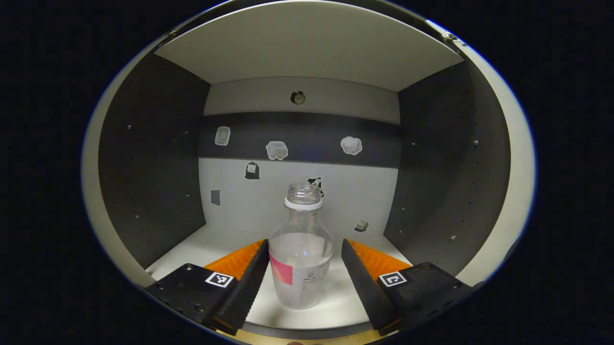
Prompt: distance camera point 386,192
A) 31.0 centimetres
B) 15.1 centimetres
C) 63.4 centimetres
Response: A

Prompt: Depth estimate for point 420,183, please.
A) 32.3 centimetres
B) 22.6 centimetres
Response: B

Prompt: Let me know the depth of point 190,235.
A) 25.5 centimetres
B) 42.0 centimetres
C) 69.0 centimetres
Response: A

Prompt: Taking 4.4 centimetres as the threshold, is point 313,240 beyond it from the camera?
A) No
B) Yes
Response: B

